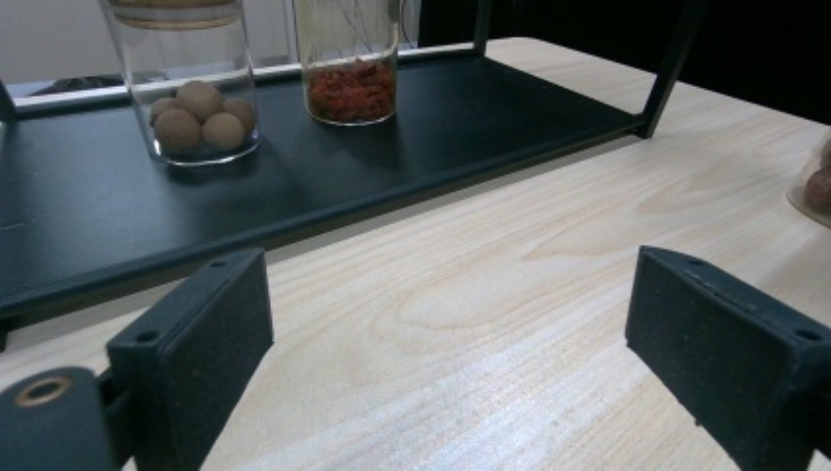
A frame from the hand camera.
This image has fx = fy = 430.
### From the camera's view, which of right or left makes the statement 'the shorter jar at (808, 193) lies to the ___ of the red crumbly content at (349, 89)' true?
Right

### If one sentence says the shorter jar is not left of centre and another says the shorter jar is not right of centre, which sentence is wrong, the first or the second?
The second

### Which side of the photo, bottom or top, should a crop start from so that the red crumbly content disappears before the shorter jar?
Top

